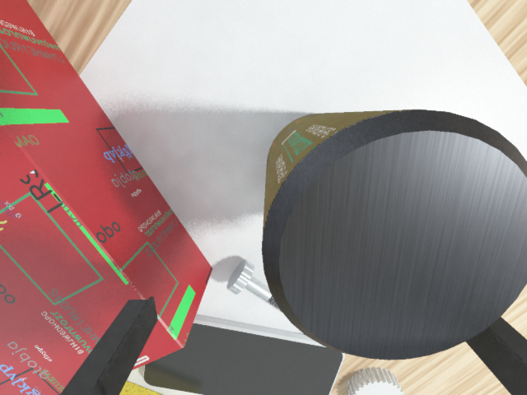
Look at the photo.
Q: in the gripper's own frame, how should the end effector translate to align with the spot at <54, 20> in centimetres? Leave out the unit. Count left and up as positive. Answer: (13.6, 11.6)
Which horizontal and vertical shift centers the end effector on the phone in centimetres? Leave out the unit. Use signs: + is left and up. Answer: (2.8, -13.1)
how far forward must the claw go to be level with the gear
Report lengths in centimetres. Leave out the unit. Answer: 8.2
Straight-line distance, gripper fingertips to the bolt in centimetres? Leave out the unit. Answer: 9.8
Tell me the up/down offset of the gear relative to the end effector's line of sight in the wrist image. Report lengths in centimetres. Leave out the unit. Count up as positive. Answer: -14.6
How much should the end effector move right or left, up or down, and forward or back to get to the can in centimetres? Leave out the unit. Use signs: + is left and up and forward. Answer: (-1.6, 4.0, -2.4)
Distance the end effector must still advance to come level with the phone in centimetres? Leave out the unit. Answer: 8.8
